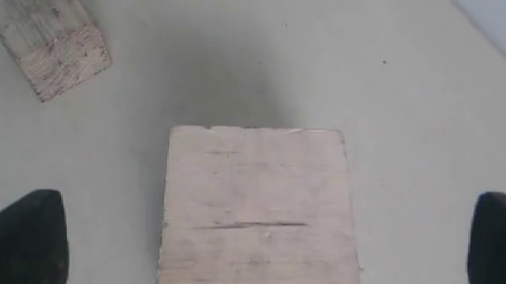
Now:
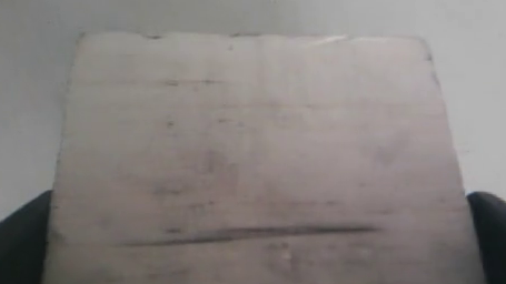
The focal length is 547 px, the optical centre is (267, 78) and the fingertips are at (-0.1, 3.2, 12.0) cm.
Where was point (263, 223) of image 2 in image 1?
[257, 220]
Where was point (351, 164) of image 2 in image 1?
[299, 194]
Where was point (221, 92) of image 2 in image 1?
[239, 157]
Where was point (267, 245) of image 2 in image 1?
[258, 230]
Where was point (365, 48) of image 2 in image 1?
[310, 136]
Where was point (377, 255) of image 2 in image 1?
[307, 236]
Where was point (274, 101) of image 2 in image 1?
[264, 162]
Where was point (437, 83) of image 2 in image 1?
[345, 155]
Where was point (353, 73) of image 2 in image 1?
[303, 149]
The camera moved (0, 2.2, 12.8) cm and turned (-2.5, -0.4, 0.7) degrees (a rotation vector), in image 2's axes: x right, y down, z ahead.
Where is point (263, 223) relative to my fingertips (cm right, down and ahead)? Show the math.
Match in image 1: (257, 220)
Lens distortion: small
Without the rotation = (257, 220) rotated by (2.5, 0.4, -0.7) degrees = (262, 195)
Parallax in y = 195 - 223 = -28 px
Pixels from centre = 195 - 78 = 117 px
Depth = (focal length * move down - pixels from centre * move ahead) / parallax = (547 * 2.2 - 117 * 12.8) / (-28) = (1203.4 - 1497.6) / (-28) = -294.2 / (-28) = 10.5 cm
Right of the camera = (x - centre x) * depth / focal length = (263 - 267) * 10.5 / 547 = -0.1 cm
Down from the camera = (y - centre y) * depth / focal length = (223 - 78) * 10.5 / 547 = 2.8 cm
Offset = (right, down, depth) - fingertips = (-0.1, 2.8, 10.5) - (-0.1, 3.2, 12.0) = (0.0, -0.4, -1.5) cm
Between the fingers? yes
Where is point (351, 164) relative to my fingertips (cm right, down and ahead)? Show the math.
Match in image 1: (299, 194)
Lens distortion: small
Without the rotation = (299, 194) rotated by (2.5, 0.4, -0.7) degrees = (304, 169)
Parallax in x = 304 - 351 = -47 px
Pixels from centre = 304 - 267 = 37 px
Depth = (focal length * move right - pixels from centre * move ahead) / parallax = (547 * 0 - 37 * 12.8) / (-47) = (0 - 473.6) / (-47) = -473.6 / (-47) = 10.1 cm
Right of the camera = (x - centre x) * depth / focal length = (351 - 267) * 10.1 / 547 = 1.6 cm
Down from the camera = (y - centre y) * depth / focal length = (164 - 78) * 10.1 / 547 = 1.6 cm
Offset = (right, down, depth) - fingertips = (1.6, 1.6, 10.1) - (-0.1, 3.2, 12.0) = (1.7, -1.6, -1.9) cm
Between the fingers? no
